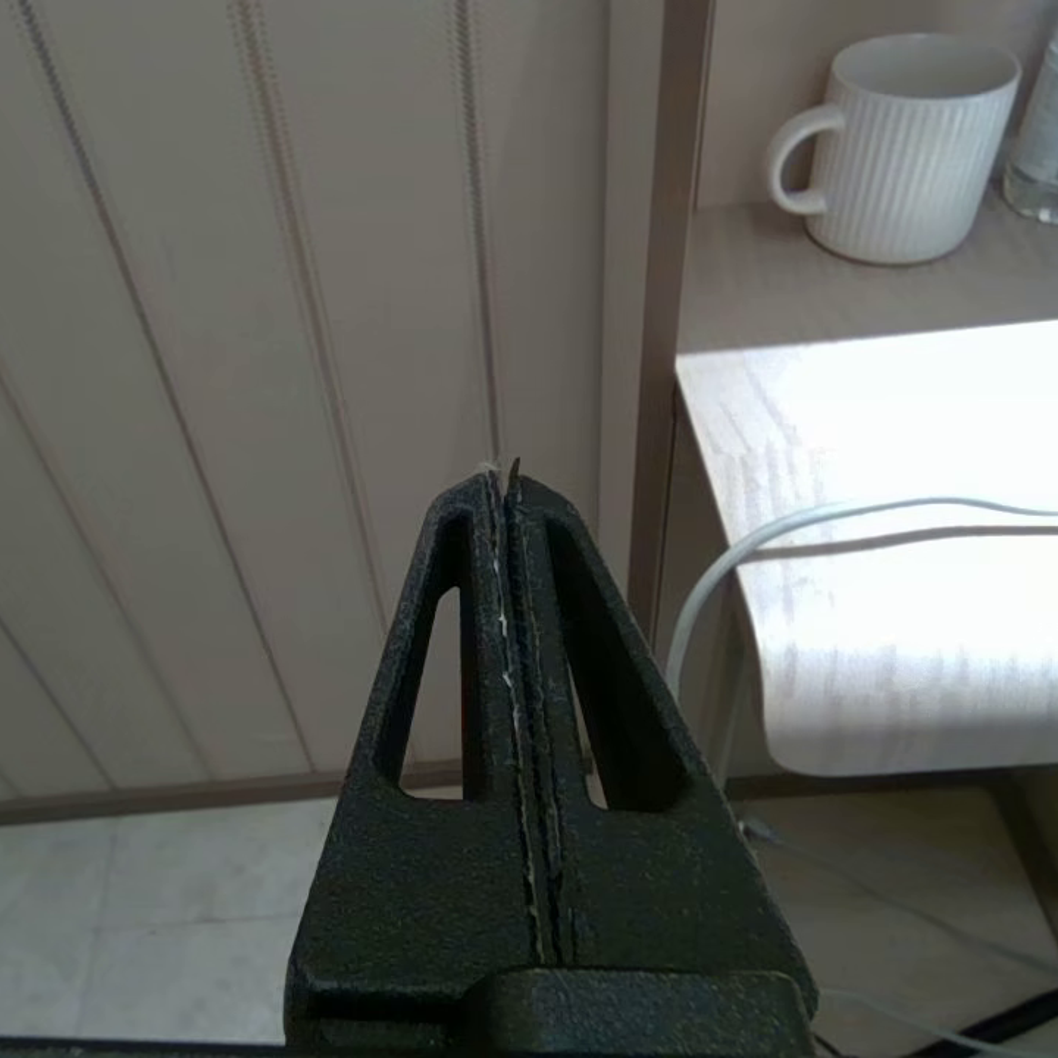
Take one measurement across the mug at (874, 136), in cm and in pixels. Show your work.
Physical span ≈ 10.0 cm
Edge pixels: (803, 113), (989, 173)
Span in pixels = √((989 − 803)² + (173 − 113)²) = 195 px
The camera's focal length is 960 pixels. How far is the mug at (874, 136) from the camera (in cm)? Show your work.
Distance = focal length × physical span / span in pixels = 960 × 10.0 / 195 = 49.2 cm
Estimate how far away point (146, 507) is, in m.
0.799
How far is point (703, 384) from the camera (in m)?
0.479
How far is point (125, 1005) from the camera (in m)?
0.985
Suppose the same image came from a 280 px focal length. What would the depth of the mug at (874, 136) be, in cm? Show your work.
Distance = focal length × physical span / span in pixels = 280 × 10.0 / 195 = 14.4 cm
